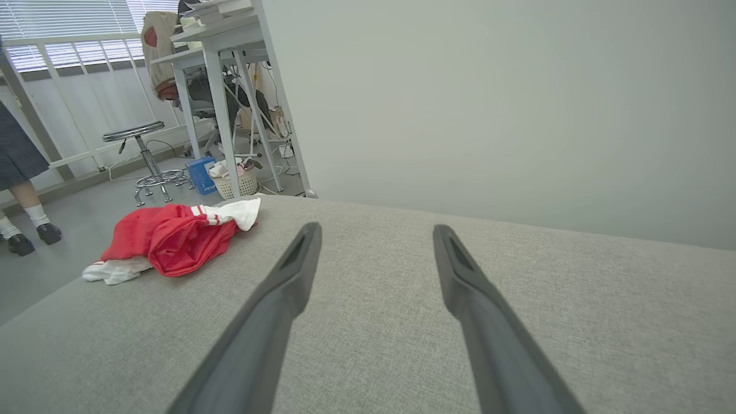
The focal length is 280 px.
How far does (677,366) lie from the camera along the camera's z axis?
0.181 meters

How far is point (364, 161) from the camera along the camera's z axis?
728 mm

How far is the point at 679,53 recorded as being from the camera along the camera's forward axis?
0.355 metres

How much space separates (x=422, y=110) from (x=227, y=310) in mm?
496

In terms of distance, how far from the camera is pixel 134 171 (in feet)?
8.462

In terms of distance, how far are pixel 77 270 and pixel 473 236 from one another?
1.621 m

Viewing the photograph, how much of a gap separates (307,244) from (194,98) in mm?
2717

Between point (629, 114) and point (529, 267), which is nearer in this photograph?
point (529, 267)

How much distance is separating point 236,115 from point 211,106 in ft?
0.711

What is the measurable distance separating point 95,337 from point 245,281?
0.168m

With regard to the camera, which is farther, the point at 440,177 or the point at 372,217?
the point at 440,177

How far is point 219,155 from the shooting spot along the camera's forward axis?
2.515 meters

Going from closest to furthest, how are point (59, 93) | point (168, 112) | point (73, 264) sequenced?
point (73, 264), point (59, 93), point (168, 112)

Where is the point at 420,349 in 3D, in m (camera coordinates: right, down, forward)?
(0.042, 0.113, 0.222)

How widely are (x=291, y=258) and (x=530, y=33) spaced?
52.8 cm

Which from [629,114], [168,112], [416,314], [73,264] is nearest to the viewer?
[416,314]

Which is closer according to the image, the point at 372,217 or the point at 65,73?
the point at 372,217

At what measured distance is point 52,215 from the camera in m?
1.863

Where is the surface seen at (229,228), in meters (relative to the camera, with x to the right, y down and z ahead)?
(-0.195, 0.031, 0.395)

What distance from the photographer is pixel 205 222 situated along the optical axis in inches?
14.12

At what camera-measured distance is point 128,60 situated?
2.444 m

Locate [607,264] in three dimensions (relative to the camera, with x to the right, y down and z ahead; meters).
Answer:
(0.246, 0.059, 0.283)

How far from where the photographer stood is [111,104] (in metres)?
2.411
